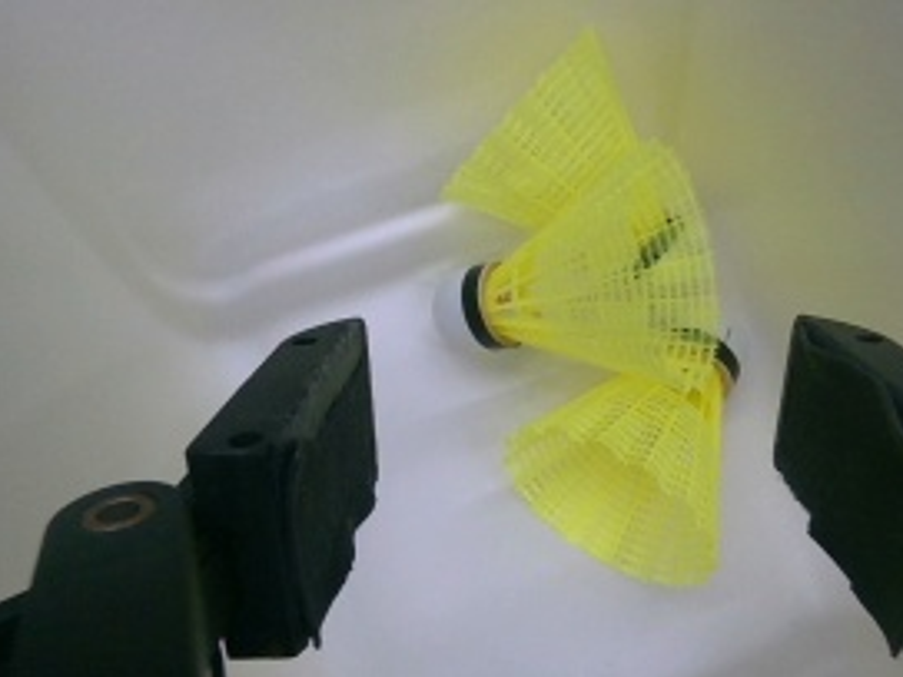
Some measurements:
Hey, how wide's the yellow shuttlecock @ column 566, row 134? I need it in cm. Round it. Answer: 3 centimetres
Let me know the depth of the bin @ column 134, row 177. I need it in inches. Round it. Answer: 8 inches
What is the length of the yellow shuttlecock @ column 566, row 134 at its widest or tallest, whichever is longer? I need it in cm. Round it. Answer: 5 centimetres
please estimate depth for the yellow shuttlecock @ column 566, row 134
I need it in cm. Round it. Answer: 20 centimetres
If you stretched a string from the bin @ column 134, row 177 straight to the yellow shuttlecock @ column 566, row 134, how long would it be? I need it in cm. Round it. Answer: 12 centimetres
